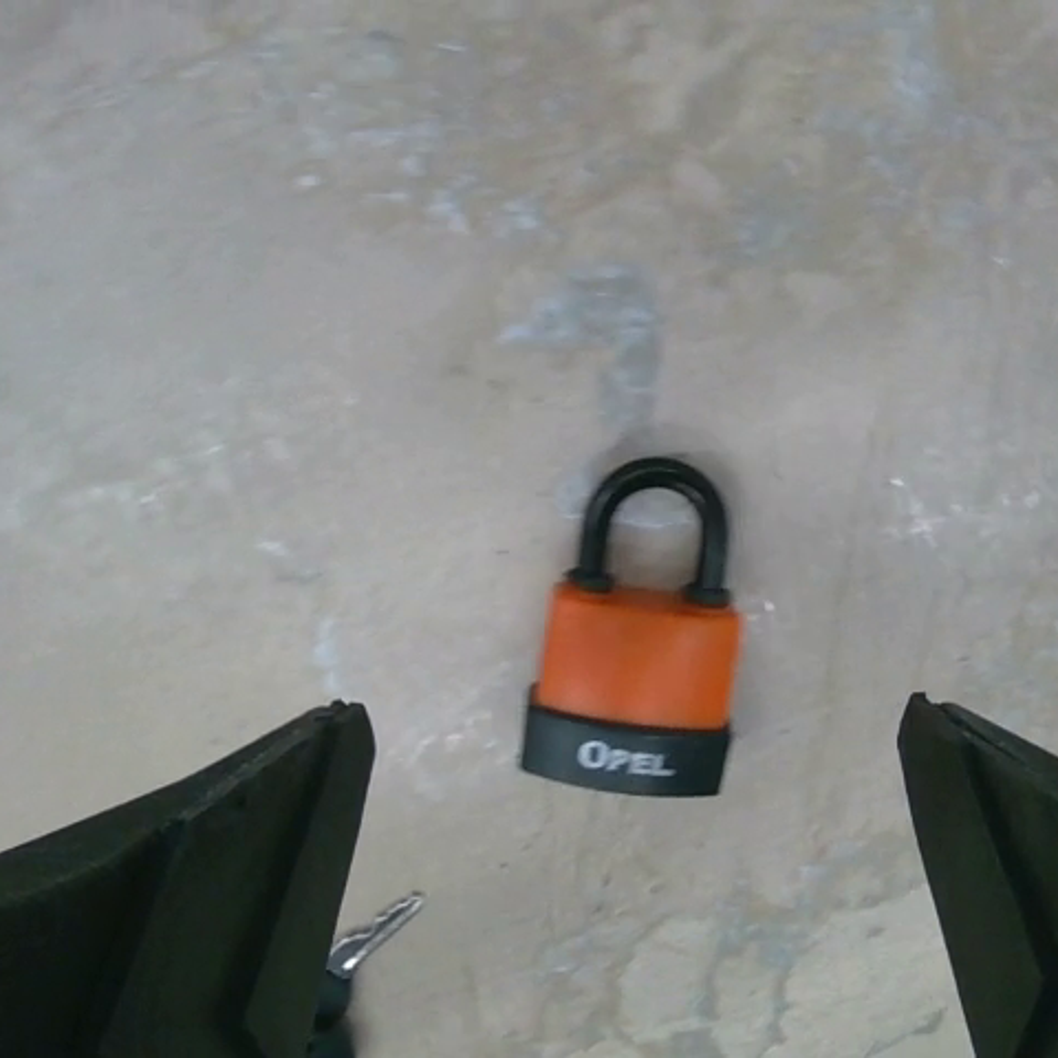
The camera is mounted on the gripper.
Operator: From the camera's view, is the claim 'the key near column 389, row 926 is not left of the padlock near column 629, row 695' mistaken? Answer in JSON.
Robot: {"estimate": "yes"}
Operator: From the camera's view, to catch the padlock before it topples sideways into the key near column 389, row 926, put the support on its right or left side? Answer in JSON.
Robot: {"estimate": "left"}
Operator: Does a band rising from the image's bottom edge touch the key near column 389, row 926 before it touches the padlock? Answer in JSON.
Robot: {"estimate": "yes"}
